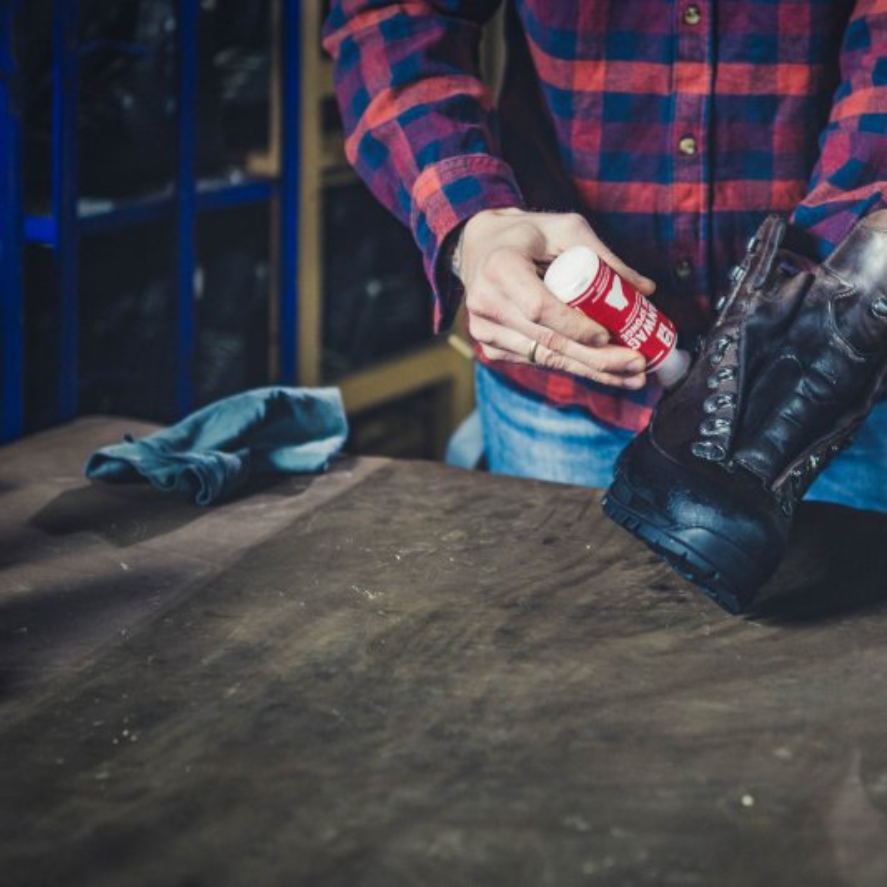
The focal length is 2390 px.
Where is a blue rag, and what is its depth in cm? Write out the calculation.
Position in the image: (230, 445)
Endpoints: (87, 475), (343, 418)
Span in pixels = √((343 − 87)² + (475 − 418)²) = 262 px
Real span ≈ 20.8 cm
Distance from the camera = focal length × real span ÷ span in pixels = 2390 × 20.8 ÷ 262 = 189.7 cm
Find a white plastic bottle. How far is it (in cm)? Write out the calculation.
Position in the image: (618, 310)
Endpoints: (556, 257), (686, 371)
Span in pixels = √((686 − 556)² + (371 − 257)²) = 173 px
Real span ≈ 12.2 cm
Distance from the camera = focal length × real span ÷ span in pixels = 2390 × 12.2 ÷ 173 = 168.5 cm
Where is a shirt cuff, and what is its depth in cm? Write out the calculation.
Position in the image: (450, 212)
Endpoints: (436, 332), (475, 155)
Span in pixels = √((475 − 436)² + (332 − 155)²) = 181 px
Real span ≈ 13.9 cm
Distance from the camera = focal length × real span ÷ span in pixels = 2390 × 13.9 ÷ 181 = 183.5 cm
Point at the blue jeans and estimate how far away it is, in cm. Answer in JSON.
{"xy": [871, 471], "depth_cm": 196.3}
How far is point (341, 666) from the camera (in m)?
1.52
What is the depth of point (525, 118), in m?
2.00
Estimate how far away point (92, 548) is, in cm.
173.1
